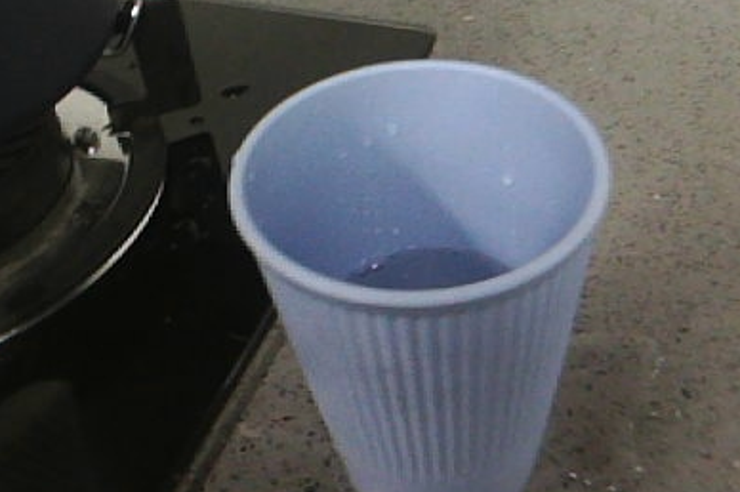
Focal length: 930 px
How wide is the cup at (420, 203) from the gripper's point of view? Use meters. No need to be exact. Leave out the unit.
0.08

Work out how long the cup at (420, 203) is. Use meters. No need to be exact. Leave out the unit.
0.11

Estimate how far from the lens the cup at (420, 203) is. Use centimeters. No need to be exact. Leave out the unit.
26

